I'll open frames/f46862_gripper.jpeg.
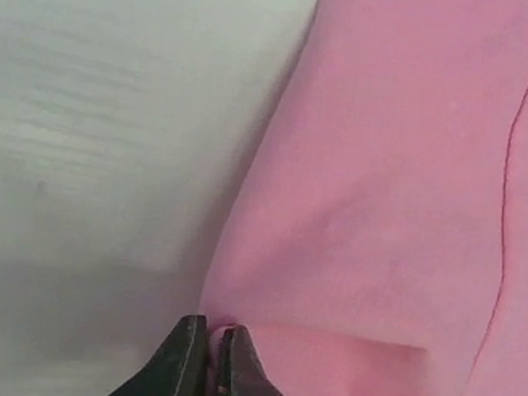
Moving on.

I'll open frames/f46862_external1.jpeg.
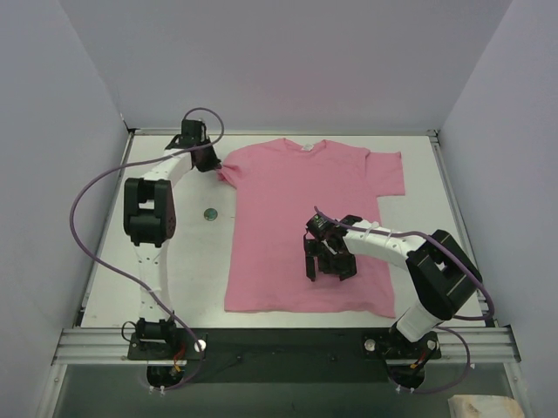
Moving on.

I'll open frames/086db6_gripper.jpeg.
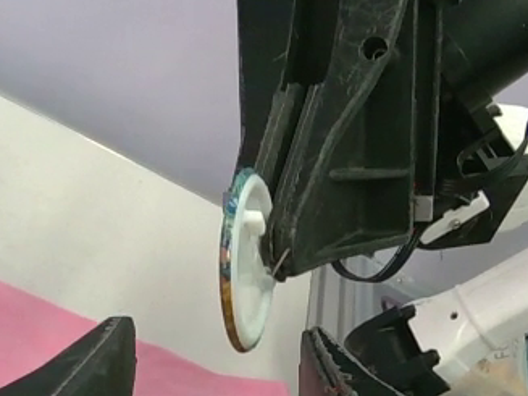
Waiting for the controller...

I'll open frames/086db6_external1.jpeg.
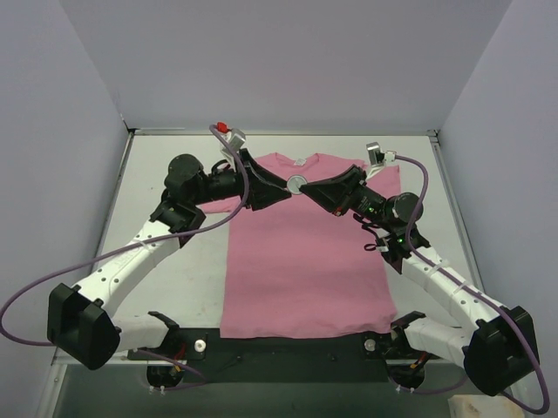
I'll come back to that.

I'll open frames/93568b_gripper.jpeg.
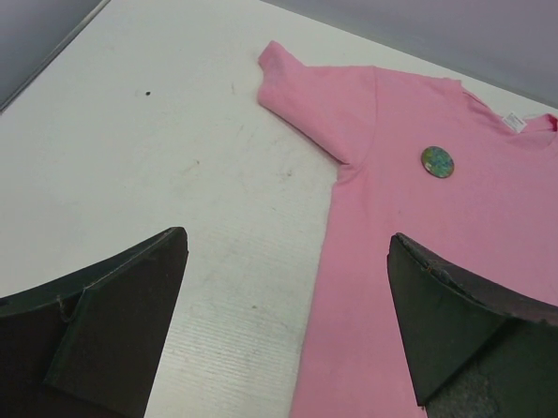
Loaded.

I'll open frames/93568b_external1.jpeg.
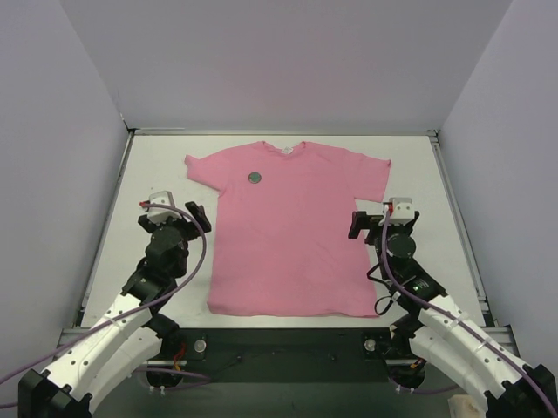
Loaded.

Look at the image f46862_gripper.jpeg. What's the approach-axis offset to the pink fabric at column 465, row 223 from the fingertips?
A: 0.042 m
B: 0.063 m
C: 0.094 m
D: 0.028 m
B

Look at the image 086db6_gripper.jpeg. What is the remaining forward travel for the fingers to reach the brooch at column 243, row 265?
0.009 m.

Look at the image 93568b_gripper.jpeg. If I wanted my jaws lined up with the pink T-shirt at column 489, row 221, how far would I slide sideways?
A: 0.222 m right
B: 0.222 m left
A

